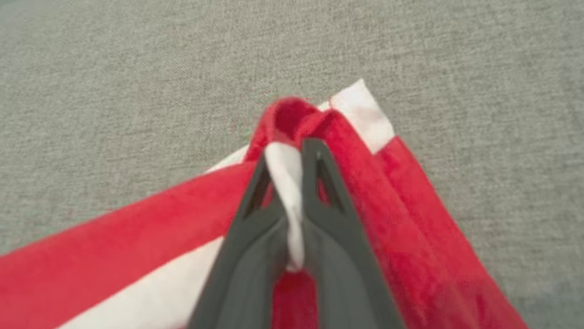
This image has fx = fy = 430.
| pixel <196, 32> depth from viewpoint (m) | 0.179 |
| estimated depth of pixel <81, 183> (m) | 0.156 |
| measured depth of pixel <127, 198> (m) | 0.147 |
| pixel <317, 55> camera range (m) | 0.155 |
